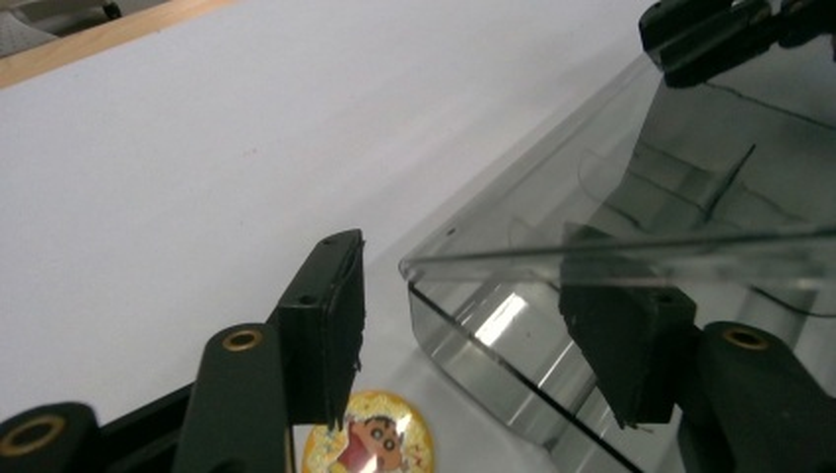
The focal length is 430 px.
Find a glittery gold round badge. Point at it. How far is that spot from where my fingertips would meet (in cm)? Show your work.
Where the fingertips would meet: pixel (454, 265), depth ≈ 11.4 cm
Glittery gold round badge: pixel (381, 444), depth ≈ 14.4 cm
Forward = object depth - fingertip depth = 14.4 - 11.4 = 3.0 cm
Right of the fingertips ≈ -2.2 cm
Down from the fingertips ≈ 6.3 cm
Distance = √(forward² + right² + down²) = √(3.0² + (-2.2)² + 6.3²) = 7.3 cm
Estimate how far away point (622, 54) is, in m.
0.307
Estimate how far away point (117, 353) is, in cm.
17.0
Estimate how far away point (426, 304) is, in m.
0.134
